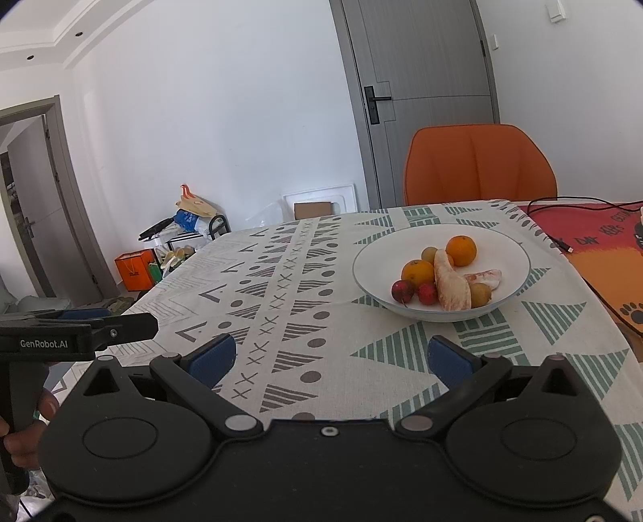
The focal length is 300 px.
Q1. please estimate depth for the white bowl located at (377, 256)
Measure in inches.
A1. Roughly 14.9 inches.

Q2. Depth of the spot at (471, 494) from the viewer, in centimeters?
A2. Close to 3.4 centimeters.

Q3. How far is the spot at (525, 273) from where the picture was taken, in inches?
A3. 10.3 inches from the camera.

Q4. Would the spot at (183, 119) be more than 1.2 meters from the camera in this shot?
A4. Yes.

